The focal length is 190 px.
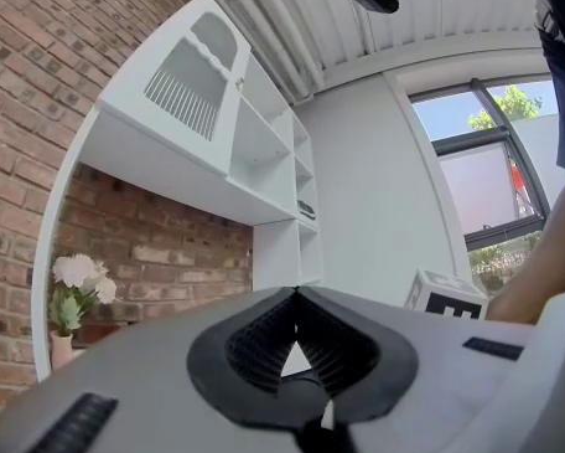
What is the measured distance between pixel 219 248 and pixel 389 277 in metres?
1.022

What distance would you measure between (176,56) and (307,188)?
92.2 cm

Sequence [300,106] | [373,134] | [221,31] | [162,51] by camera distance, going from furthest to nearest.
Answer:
[300,106], [373,134], [221,31], [162,51]

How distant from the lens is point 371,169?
1276mm

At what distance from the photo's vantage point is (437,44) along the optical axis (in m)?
0.958

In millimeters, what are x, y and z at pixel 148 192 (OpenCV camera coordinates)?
(-447, -94, 545)

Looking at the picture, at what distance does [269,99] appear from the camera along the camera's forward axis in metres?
0.878

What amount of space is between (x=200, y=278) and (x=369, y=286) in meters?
1.008

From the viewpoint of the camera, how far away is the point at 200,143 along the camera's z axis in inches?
14.21

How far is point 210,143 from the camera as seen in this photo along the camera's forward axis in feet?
1.268

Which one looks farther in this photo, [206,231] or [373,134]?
[373,134]

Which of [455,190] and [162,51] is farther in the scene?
[455,190]

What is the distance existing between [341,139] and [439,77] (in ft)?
4.511

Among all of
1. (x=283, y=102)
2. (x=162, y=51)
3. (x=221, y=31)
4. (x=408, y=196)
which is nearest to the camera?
(x=162, y=51)

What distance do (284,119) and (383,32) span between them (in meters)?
1.611

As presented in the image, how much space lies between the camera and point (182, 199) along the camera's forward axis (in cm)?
56.4

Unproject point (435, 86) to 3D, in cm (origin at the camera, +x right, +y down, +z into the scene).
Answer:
(166.3, -144.8, 127.1)

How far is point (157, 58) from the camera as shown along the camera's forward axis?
0.824 ft

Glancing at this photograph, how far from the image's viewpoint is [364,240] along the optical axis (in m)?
1.222

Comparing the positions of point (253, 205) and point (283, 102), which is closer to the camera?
point (253, 205)

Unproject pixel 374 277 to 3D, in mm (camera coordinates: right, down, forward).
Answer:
(595, 350, 1149)

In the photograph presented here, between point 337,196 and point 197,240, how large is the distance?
1042mm

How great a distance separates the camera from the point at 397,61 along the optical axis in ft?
3.882
